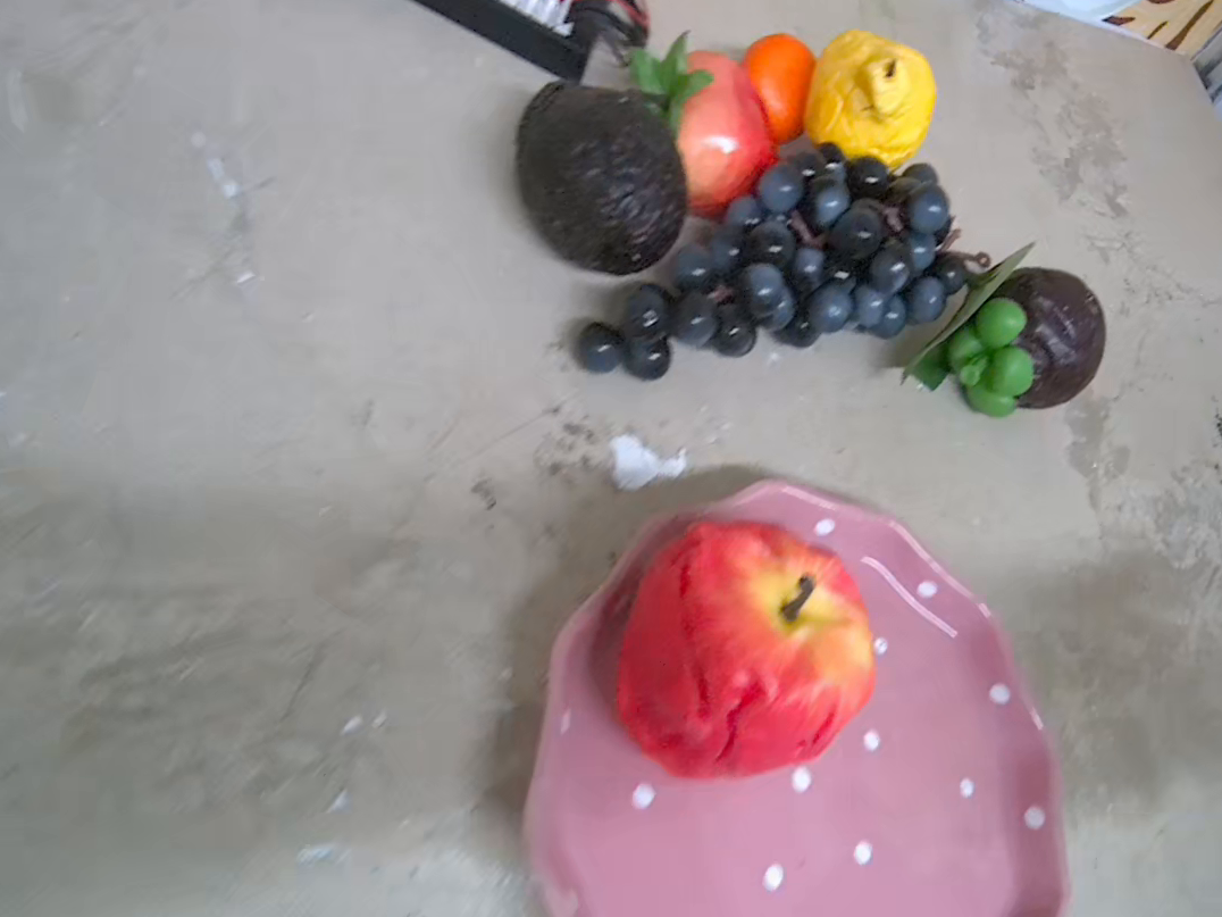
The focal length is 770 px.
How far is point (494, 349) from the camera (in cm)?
28.2
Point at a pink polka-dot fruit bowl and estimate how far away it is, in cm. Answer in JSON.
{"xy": [770, 910], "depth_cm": 24.2}
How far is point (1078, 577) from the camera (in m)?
0.36
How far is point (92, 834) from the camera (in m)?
0.19
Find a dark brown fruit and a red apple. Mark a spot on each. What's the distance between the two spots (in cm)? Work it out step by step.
Dark brown fruit: pixel (1066, 328), depth: about 33.5 cm
Red apple: pixel (748, 631), depth: about 19.4 cm
Offset across the image: about 18.2 cm
Depth offset = 33.5 - 19.4 = 14.1 cm
Total distance = sqrt(offset across the image^2 + depth offset^2) = sqrt(18.2^2 + 14.1^2) = 23.0 cm
